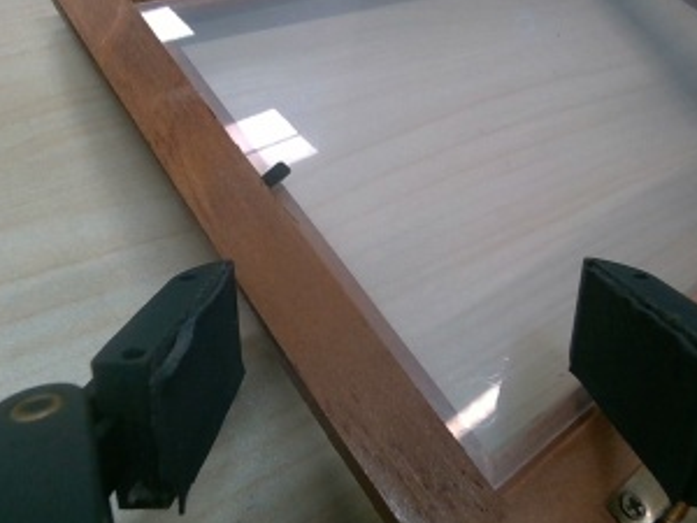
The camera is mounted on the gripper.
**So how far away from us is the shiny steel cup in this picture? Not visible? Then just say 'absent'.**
absent

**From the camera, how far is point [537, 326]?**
Roughly 15.6 cm.

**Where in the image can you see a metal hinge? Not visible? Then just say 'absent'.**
[640, 507]

